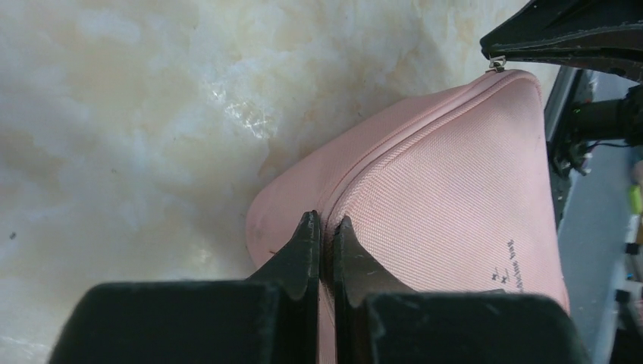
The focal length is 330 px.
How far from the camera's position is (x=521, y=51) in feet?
0.71

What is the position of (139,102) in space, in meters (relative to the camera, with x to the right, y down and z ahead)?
(-0.097, -0.041, 0.169)

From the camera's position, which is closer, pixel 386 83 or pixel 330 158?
pixel 330 158

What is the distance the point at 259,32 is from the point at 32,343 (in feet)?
0.66

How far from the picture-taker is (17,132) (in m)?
0.14

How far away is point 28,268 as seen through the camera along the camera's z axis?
0.15m

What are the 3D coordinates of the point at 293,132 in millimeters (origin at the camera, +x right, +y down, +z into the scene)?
(-23, -34, 225)

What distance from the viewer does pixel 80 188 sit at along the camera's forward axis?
0.510 feet

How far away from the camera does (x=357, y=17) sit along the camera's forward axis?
0.839ft

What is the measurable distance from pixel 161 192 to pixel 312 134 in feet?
0.35

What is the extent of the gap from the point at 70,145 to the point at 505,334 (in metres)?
0.19

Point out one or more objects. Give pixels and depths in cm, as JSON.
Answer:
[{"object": "medicine kit", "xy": [440, 189], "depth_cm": 17.5}]

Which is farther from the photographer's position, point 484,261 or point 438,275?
point 484,261

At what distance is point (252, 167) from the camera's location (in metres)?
0.21

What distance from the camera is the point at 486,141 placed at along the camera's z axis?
0.20 m

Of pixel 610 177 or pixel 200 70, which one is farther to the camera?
pixel 610 177

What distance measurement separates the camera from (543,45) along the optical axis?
0.21 m

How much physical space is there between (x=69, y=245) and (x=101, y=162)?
42 millimetres
